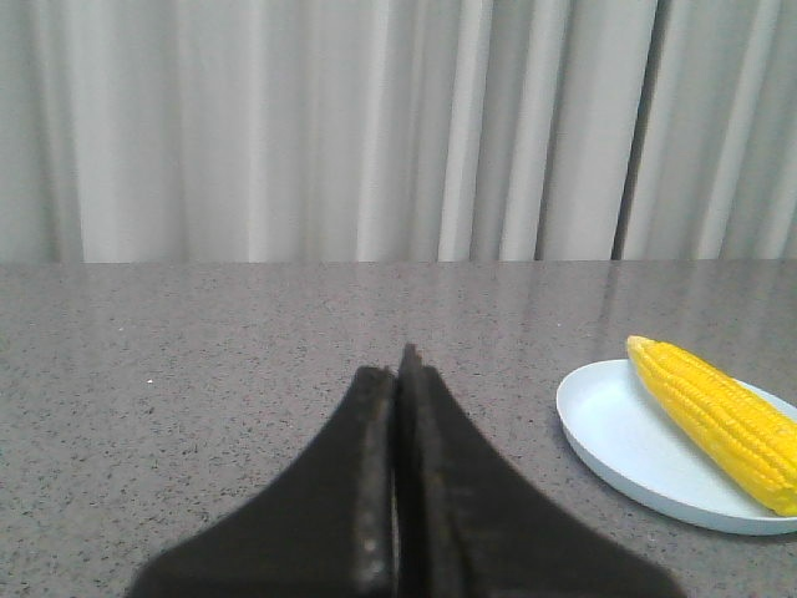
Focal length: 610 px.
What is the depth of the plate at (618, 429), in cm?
40.7
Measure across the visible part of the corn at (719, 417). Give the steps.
Physical size ≈ 5.1 cm
Edge pixels: (696, 443), (746, 389)
Apparent size = sqrt((746 - 696)^2 + (443 - 389)^2) = 74 px
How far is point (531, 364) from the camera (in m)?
0.537
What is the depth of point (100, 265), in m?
0.710
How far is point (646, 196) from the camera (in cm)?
83.7
